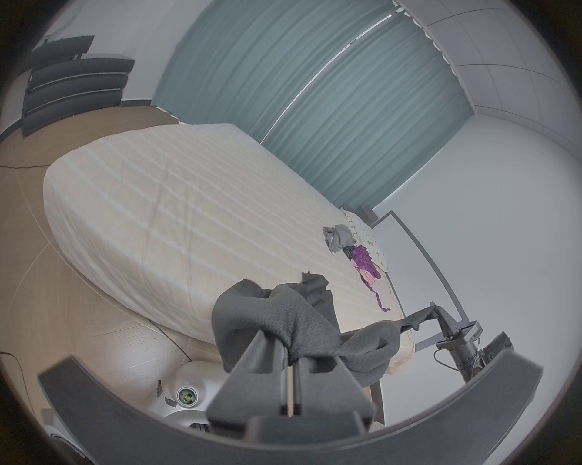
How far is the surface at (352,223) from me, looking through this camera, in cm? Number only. 157.8
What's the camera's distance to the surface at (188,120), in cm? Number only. 145.4
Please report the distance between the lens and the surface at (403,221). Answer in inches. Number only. 60.2
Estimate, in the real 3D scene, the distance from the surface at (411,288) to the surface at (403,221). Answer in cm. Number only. 79.2
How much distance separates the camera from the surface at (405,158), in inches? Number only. 63.3
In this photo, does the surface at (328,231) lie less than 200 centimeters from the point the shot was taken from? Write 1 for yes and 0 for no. 1
